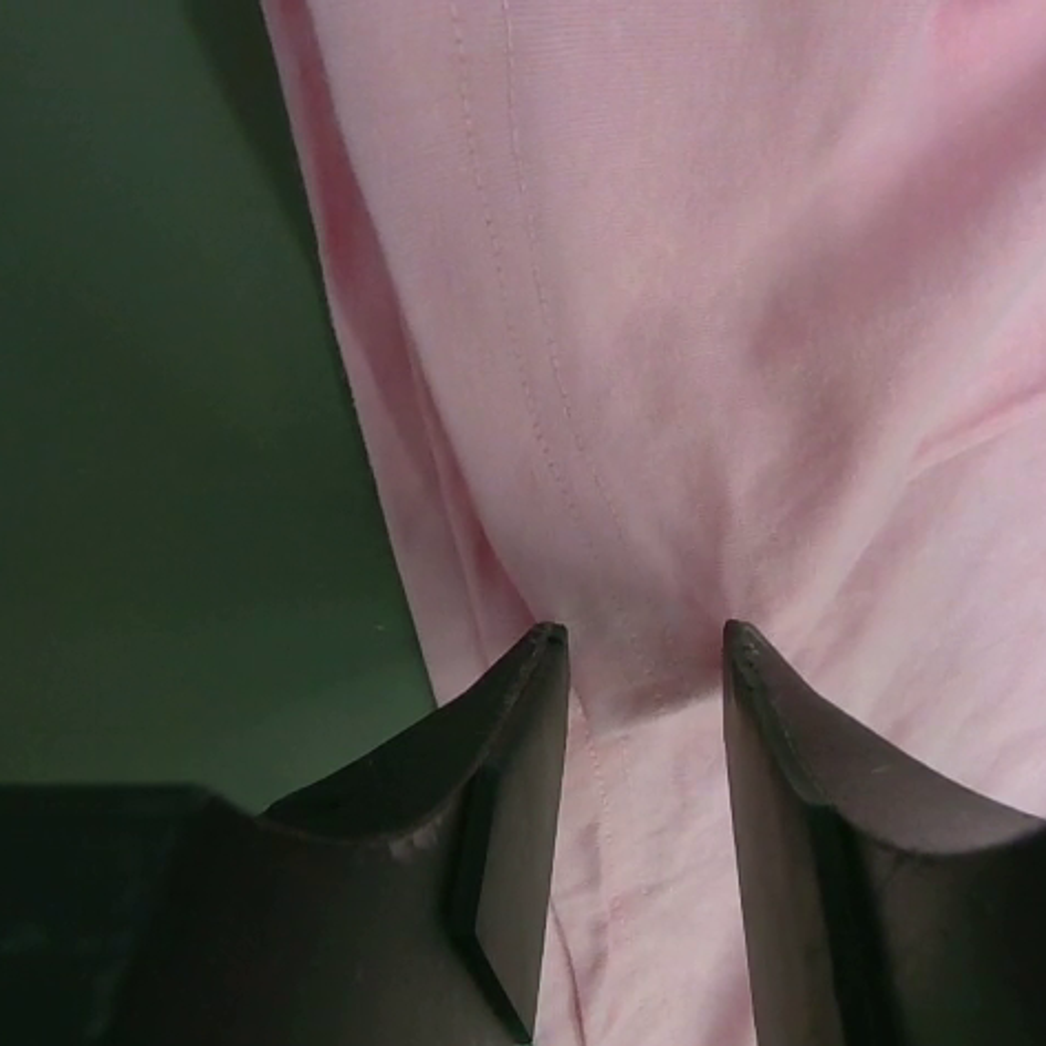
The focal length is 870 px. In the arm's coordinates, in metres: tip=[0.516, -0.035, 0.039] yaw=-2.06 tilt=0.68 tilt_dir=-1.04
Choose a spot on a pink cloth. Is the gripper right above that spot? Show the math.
Pink cloth: pixel (887, 332)
Spot straight below the gripper: (627, 628)
Gap right in the picture ~ 0.047 m
Gap up in the picture ~ 0.051 m
Picture right, in the arm's axes = (cos(yaw), sin(yaw)) = (cos(-2.06), sin(-2.06)) = (-0.470, -0.883)
Picture up, in the arm's axes = (-sin(yaw), cos(yaw)) = (0.883, -0.470)
Move = gap right * picture right + gap up * picture up = 0.047 * (-0.470, -0.883) + 0.051 * (0.883, -0.470) = (0.023, -0.065) m
Target = tip + move = (0.516, -0.035) + (0.023, -0.065) = (0.539, -0.100) m
Length of the move = sqrt(0.023**2 + (-0.065)**2) = 0.069 m
Lined up (within 0.02 m)? 0.069 >= 0.02, so no
